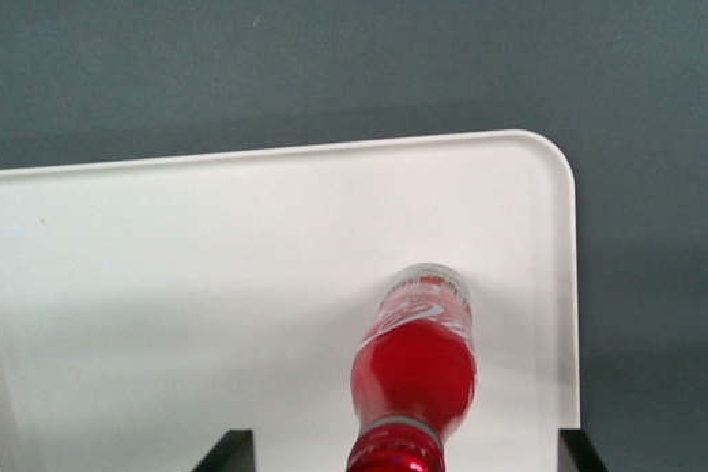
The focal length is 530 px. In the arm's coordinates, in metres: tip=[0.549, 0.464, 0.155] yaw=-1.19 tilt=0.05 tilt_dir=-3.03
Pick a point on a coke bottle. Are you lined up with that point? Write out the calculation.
Coke bottle: at (410, 395)
Going straight down, the gripper lands at: (401, 440)
Offset right in the image ≈ 0.001 m
Offset up in the image ≈ 0.003 m
Image right, in the arm's axes = (cos(yaw), sin(yaw)) = (cos(-1.19), sin(-1.19)) = (0.372, -0.928)
Image up, in the arm's axes = (-sin(yaw), cos(yaw)) = (0.928, 0.372)
Move = offset right × image right + offset up × image up = 0.001 × (0.372, -0.928) + 0.003 × (0.928, 0.372) = (0.003, 0.000) m
Target = tip + move = (0.549, 0.464) + (0.003, 0.000) = (0.552, 0.464) m
Length of the move = √(0.003² + 0.000²) = 0.003 m
Lined up (within 0.02 m)? 0.003 < 0.02, so yes
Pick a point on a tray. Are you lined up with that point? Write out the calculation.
Tray: at (155, 302)
Going straight down, the gripper lands at: (401, 440)
Offset right in the image ≈ -0.165 m
Offset up in the image ≈ 0.000 m
Image right, in the arm's axes = (cos(yaw), sin(yaw)) = (cos(-1.19), sin(-1.19)) = (0.372, -0.928)
Image up, in the arm's axes = (-sin(yaw), cos(yaw)) = (0.928, 0.372)
Move = offset right × image right + offset up × image up = -0.165 × (0.372, -0.928) + 0.000 × (0.928, 0.372) = (-0.061, 0.153) m
Target = tip + move = (0.549, 0.464) + (-0.061, 0.153) = (0.488, 0.617) m
Length of the move = √((-0.061)² + 0.153²) = 0.165 m
Lined up (within 0.02 m)? 0.165 ≥ 0.02, so no
